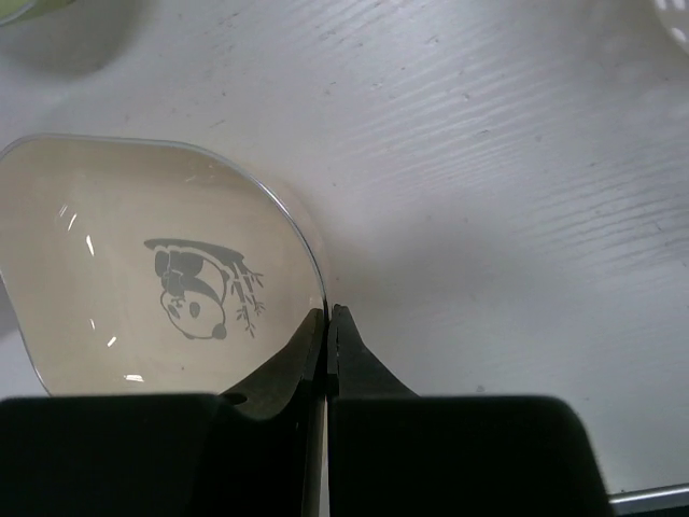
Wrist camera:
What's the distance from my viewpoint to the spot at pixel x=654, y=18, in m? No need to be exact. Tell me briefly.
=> The spot at pixel x=654, y=18 is at a depth of 0.13 metres.
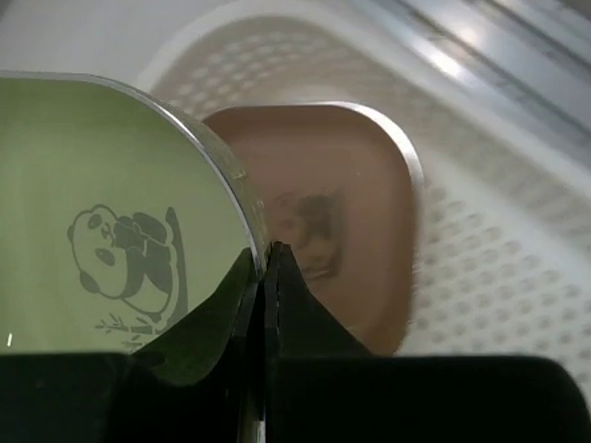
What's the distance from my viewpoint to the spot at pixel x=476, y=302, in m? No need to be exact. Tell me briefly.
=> The spot at pixel x=476, y=302 is at a depth of 0.29 metres.
